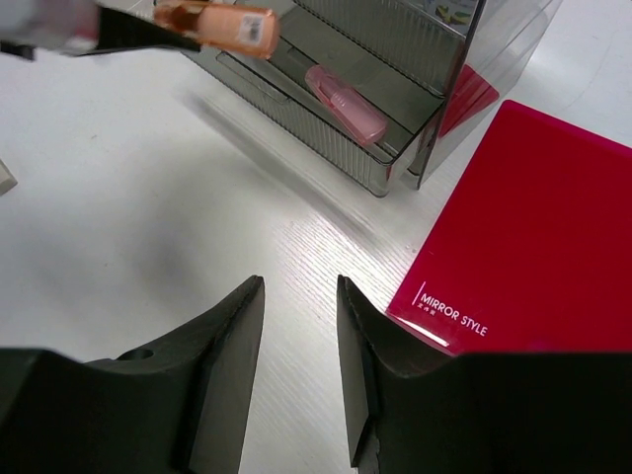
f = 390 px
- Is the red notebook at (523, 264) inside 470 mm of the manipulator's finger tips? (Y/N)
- Y
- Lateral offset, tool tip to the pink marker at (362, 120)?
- 40 mm right
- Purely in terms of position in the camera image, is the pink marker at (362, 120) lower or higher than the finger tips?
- Higher
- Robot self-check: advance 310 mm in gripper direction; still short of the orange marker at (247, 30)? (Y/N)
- N
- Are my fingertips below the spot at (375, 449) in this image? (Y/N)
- N
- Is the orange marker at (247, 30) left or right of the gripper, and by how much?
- 36 mm left
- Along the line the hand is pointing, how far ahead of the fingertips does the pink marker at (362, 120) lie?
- Approximately 174 mm
